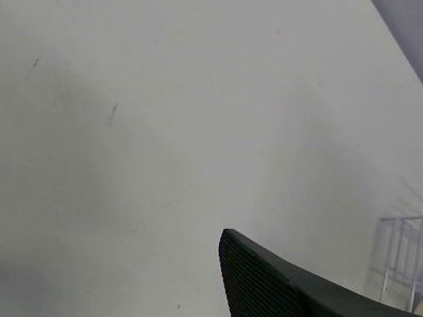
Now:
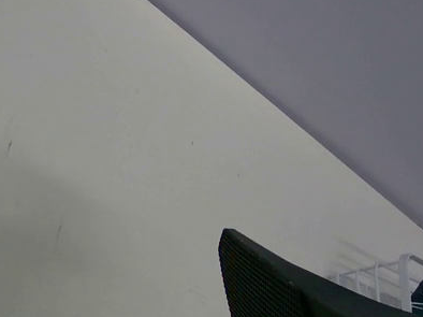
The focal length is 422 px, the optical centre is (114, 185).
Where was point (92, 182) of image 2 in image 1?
[160, 56]
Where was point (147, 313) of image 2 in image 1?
[199, 226]
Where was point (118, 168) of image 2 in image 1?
[192, 44]
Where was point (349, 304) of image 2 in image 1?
on the gripper
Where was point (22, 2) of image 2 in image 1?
out of view
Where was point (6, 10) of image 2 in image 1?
out of view
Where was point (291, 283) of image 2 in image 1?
on the gripper
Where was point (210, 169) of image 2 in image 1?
[293, 67]
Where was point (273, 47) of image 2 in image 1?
out of view
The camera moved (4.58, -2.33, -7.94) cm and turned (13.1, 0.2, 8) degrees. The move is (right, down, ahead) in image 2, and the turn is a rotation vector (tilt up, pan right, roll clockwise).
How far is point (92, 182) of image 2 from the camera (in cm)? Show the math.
Same point in image 1: (160, 56)
Lens distortion: small
With the camera's turn undone = (160, 56) rotated by (-13.1, -0.2, -8) degrees = (146, 151)
Parallax in x = 146 − 92 = 54 px
Pixels from centre = 146 − 114 = 32 px
Depth = (focal length × move right − pixels from centre × move ahead) ÷ parallax = (422 × 4.58 − 32 × (-7.94)) ÷ 54 = (1932.76 − (-254.08)) ÷ 54 = 2186.84 ÷ 54 = 40.5 cm
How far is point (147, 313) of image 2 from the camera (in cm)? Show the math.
Same point in image 1: (199, 226)
Lens distortion: small
With the camera's turn undone = (199, 226) rotated by (-13.1, -0.2, -8) degrees = (213, 314)
Parallax in x = 213 − 147 = 66 px
Pixels from centre = 213 − 114 = 99 px
Depth = (focal length × move right − pixels from centre × move ahead) ÷ parallax = (422 × 4.58 − 99 × (-7.94)) ÷ 66 = (1932.76 − (-786.06)) ÷ 66 = 2718.82 ÷ 66 = 41.2 cm
